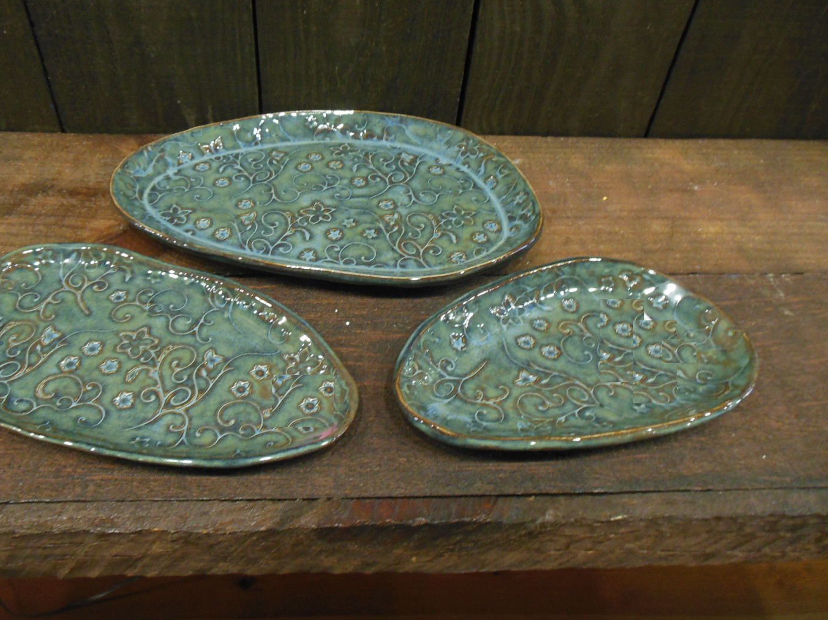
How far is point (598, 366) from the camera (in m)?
0.34
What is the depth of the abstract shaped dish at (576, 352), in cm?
34.9
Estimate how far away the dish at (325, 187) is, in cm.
44.7
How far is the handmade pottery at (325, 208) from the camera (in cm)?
44.7
